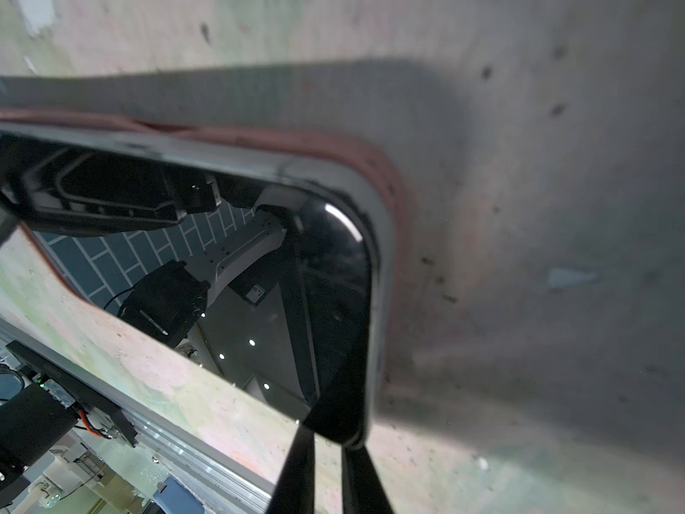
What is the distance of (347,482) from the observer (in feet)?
0.23

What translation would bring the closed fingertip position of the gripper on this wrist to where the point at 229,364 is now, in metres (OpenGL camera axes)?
(-0.035, 0.016, -0.013)

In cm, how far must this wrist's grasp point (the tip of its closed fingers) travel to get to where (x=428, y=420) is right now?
3.4

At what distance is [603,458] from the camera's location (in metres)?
0.07

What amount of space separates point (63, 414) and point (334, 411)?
0.36 m

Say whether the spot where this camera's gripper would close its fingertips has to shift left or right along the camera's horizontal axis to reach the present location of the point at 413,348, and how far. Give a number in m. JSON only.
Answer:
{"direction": "right", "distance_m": 0.025}

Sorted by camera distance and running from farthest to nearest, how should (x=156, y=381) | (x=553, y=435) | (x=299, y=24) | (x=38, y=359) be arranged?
(x=38, y=359) → (x=156, y=381) → (x=553, y=435) → (x=299, y=24)

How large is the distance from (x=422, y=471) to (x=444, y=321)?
0.07 metres

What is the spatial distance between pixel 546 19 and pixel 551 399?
0.217 feet

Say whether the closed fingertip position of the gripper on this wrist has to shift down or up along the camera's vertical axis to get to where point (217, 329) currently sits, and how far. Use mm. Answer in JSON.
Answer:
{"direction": "up", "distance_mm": 31}

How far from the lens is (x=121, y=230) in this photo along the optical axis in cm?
8.5

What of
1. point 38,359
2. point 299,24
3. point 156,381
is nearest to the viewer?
point 299,24

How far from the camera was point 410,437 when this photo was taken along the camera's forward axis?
94 millimetres

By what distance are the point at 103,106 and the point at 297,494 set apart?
0.339 feet

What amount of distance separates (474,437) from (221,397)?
0.387 feet

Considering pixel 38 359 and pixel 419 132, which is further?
pixel 38 359

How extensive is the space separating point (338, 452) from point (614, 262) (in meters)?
0.11

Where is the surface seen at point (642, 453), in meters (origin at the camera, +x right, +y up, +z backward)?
(0.063, -0.039, -0.064)

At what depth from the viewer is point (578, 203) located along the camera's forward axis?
47mm

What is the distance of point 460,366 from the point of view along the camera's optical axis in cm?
7.1

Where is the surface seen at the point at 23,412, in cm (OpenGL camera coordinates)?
(-31.2, -14.2, -25.6)

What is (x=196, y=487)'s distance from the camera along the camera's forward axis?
28.1 centimetres

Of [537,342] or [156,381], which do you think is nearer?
[537,342]

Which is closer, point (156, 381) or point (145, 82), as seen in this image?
point (145, 82)

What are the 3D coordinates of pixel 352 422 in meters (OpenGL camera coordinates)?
(0.003, -0.045, -0.081)

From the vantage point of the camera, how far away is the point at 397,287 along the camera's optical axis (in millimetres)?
67

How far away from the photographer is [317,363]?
3.17 inches
